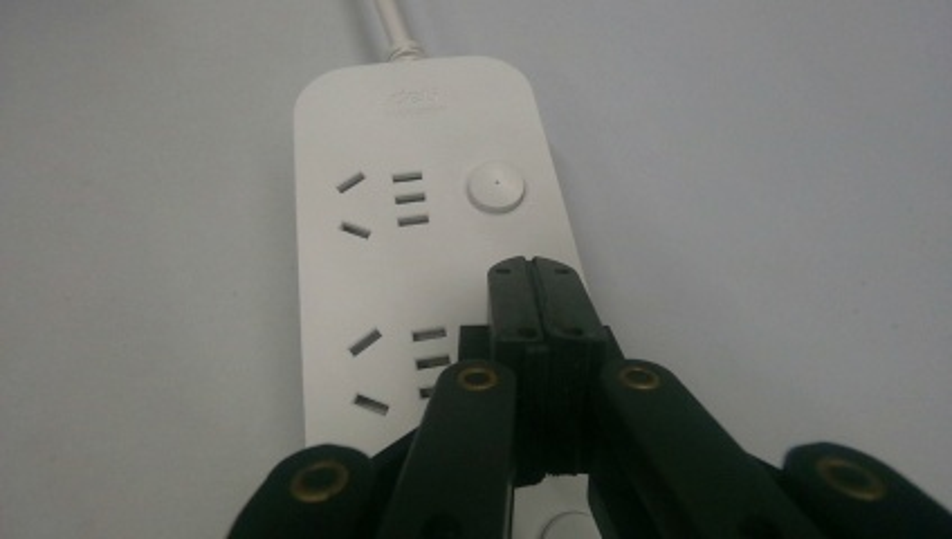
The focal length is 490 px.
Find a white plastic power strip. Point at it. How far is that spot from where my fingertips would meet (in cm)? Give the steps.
Where the fingertips would meet: at (513, 297), depth ≈ 11.2 cm
White plastic power strip: at (369, 144), depth ≈ 12.9 cm
Forward = object depth - fingertip depth = 12.9 - 11.2 = 1.7 cm
Right of the fingertips ≈ -3.7 cm
Down from the fingertips ≈ -3.9 cm
Distance = √(forward² + right² + down²) = √(1.7² + (-3.7)² + (-3.9)²) = 5.6 cm
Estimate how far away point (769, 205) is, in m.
0.166
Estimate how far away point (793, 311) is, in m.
0.151
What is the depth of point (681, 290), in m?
0.152
